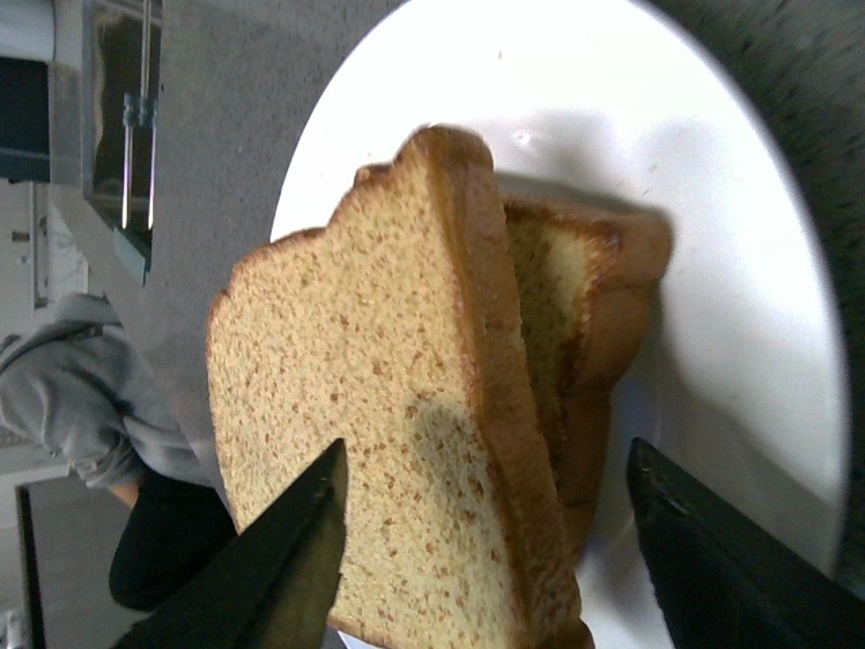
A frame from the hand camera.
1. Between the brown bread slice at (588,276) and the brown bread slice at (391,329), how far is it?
My estimate is 4.2 cm.
